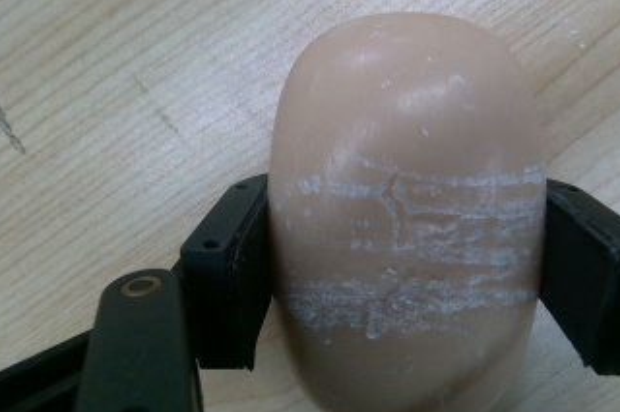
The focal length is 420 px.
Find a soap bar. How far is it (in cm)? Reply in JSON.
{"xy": [407, 178], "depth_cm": 7.4}
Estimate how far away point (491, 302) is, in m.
0.081
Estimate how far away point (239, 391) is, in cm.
11.4
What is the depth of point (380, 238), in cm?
7.7
